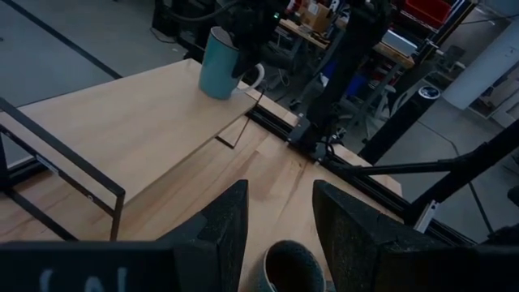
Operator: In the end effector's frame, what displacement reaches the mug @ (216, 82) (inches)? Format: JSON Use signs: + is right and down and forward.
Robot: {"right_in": -3.9, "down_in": 0.0, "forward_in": 17.2}
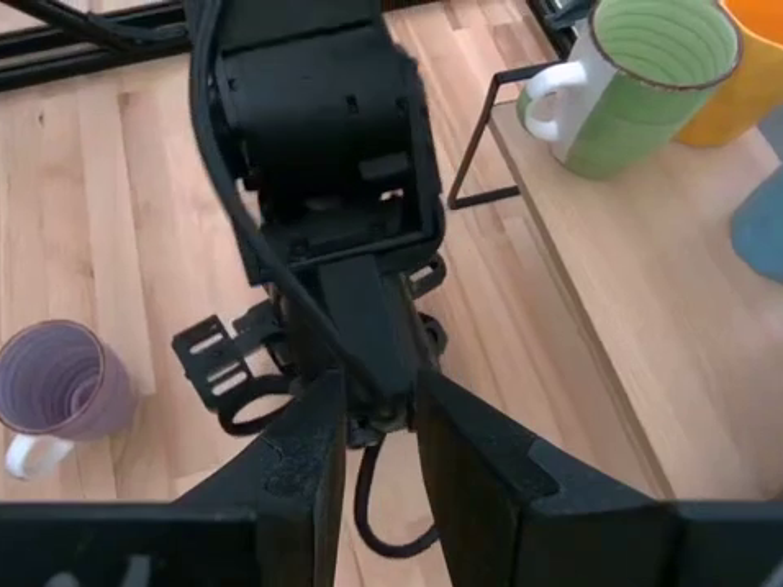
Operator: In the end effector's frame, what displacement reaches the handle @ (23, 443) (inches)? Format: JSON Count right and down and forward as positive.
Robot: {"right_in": -9.2, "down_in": 6.9, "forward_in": 8.7}
